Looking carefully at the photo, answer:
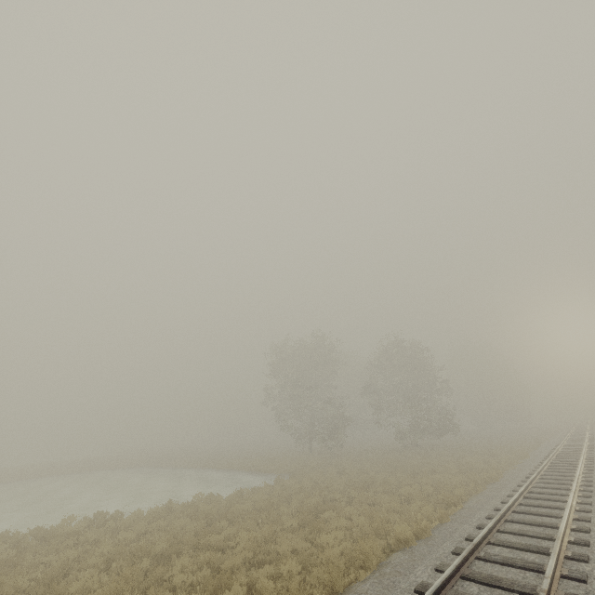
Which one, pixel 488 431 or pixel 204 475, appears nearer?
pixel 204 475

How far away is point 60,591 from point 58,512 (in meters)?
15.5

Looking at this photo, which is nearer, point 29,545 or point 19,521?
point 29,545

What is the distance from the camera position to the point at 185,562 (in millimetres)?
8234

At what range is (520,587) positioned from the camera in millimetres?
5660

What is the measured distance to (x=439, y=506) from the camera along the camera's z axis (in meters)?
12.5

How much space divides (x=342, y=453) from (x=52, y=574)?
28.4m

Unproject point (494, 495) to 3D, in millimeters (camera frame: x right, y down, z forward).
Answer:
(8298, 8376, 12555)

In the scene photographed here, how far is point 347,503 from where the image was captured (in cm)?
1438

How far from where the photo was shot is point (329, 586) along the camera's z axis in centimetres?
657

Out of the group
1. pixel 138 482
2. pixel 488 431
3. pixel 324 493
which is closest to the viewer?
pixel 324 493

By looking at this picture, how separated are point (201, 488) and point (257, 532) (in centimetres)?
1315

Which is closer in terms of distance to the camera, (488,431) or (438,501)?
(438,501)

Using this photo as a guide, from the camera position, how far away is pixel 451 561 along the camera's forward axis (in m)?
6.94

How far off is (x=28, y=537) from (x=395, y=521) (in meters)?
14.6

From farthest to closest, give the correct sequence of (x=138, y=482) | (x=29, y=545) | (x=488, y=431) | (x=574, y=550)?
(x=488, y=431)
(x=138, y=482)
(x=29, y=545)
(x=574, y=550)

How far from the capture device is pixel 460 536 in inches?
326

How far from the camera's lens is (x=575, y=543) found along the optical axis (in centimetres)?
735

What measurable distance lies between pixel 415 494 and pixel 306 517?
5640 millimetres

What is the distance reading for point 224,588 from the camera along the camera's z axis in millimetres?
6715

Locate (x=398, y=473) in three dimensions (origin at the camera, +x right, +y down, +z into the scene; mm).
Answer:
(6410, 11196, 18906)

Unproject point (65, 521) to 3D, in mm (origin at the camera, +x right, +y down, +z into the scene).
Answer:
(-9959, 9600, 12773)
